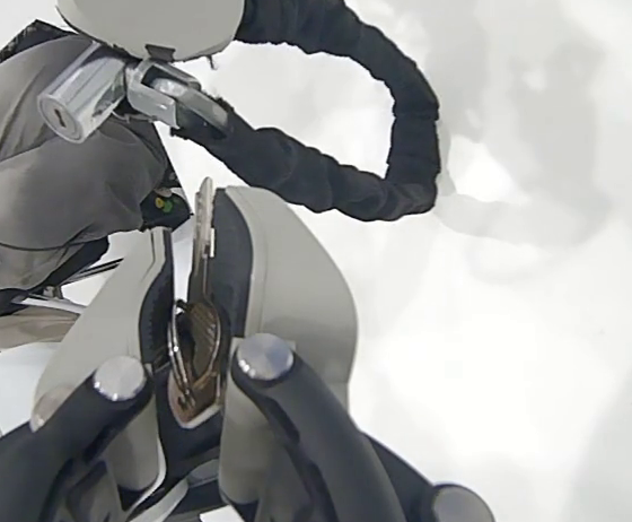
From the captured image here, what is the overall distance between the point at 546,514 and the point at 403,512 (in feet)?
1.11

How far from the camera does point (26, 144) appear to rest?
81.4cm

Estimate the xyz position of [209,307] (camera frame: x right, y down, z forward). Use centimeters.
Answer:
(-2.3, 1.0, 10.9)

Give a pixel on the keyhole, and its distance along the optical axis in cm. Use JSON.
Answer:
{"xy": [58, 111], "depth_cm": 14.7}

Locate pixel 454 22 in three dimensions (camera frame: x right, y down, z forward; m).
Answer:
(0.089, -0.157, 0.366)

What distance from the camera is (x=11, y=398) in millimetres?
429

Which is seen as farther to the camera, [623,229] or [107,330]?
[623,229]

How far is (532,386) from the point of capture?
365 millimetres

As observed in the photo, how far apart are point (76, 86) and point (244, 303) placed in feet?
0.32

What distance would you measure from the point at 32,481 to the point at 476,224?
341mm

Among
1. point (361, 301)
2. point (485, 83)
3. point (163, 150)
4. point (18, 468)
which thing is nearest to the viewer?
point (18, 468)

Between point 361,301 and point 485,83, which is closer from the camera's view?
point 485,83

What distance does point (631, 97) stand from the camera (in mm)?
323

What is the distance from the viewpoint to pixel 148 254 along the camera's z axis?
11.4cm

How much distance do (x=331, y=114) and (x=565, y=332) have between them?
219 mm

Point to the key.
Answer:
[201, 231]

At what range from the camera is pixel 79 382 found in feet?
0.28

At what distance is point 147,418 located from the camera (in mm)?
83

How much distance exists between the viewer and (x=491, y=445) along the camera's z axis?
380mm
